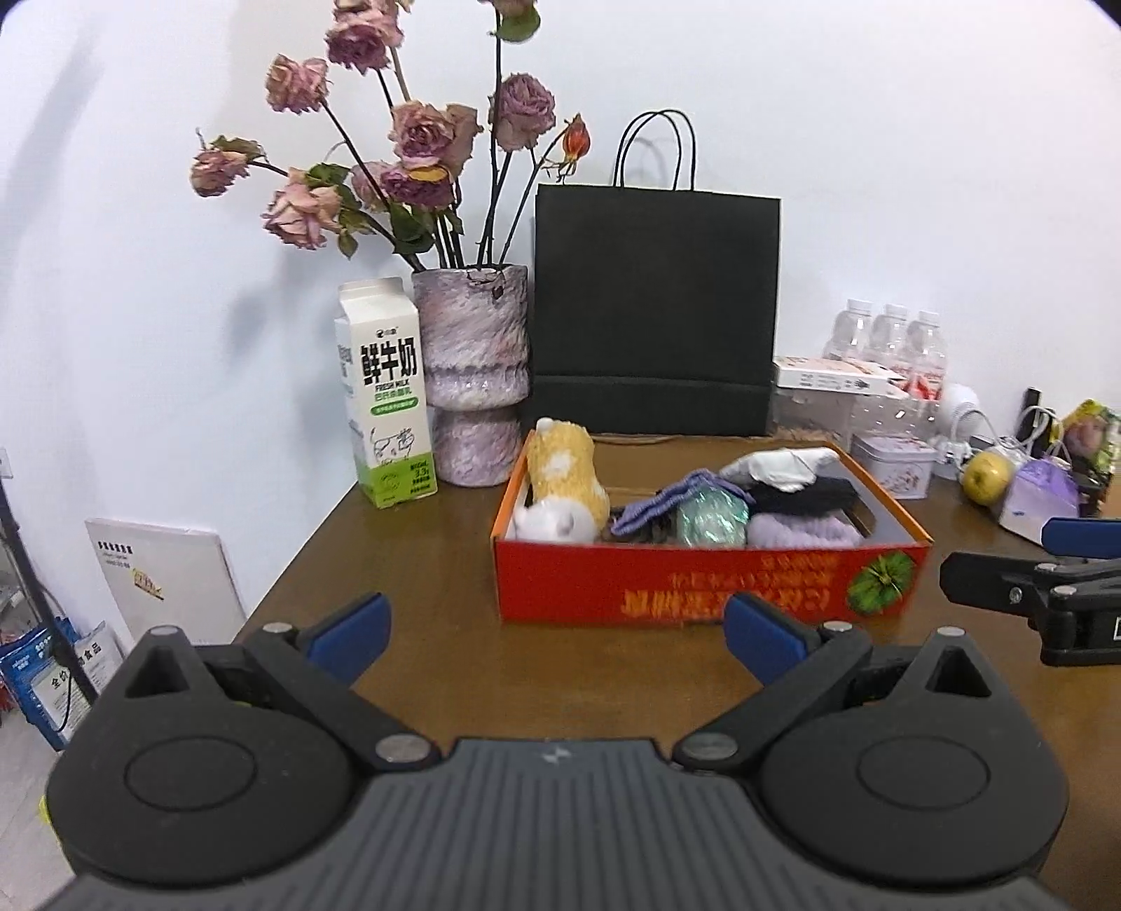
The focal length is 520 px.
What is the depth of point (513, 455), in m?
0.590
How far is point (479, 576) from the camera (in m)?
0.422
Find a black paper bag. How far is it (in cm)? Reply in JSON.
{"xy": [656, 298], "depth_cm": 50.1}
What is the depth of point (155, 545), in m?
0.770
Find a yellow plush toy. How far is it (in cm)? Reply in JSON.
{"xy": [569, 510], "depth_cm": 38.4}
